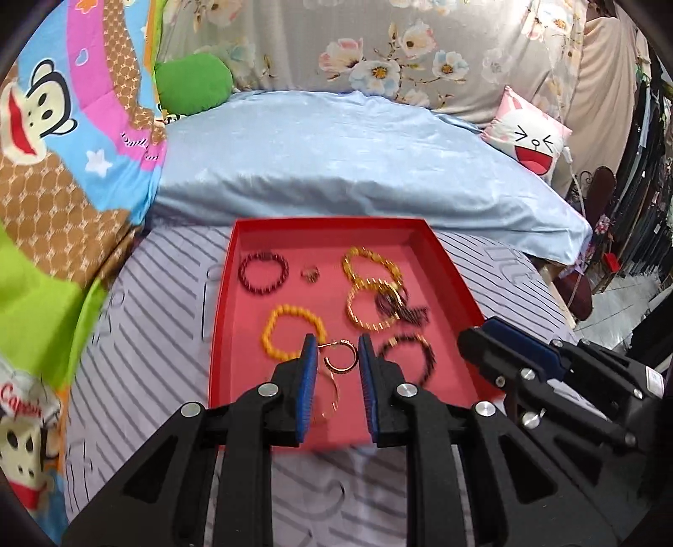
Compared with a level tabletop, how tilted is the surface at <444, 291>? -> 83 deg.
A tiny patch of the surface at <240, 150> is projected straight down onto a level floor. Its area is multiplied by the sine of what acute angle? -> 88 deg.
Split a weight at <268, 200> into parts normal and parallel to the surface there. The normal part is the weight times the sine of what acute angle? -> 9 deg.
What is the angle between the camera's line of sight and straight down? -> 43 deg.
